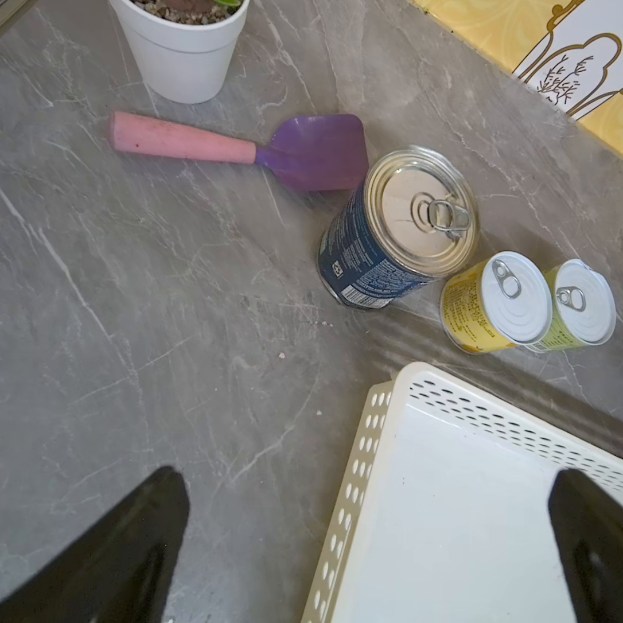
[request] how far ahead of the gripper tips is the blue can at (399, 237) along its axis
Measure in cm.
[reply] 16.2 cm
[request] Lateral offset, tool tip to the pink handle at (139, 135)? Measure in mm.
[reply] left: 156 mm
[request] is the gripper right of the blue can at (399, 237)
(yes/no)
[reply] no
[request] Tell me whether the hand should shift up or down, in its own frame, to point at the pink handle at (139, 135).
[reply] up
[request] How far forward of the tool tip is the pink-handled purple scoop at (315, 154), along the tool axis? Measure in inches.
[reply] 11.3 in
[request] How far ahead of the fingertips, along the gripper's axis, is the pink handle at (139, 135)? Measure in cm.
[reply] 21.9 cm
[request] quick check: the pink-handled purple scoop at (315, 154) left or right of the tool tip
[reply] left
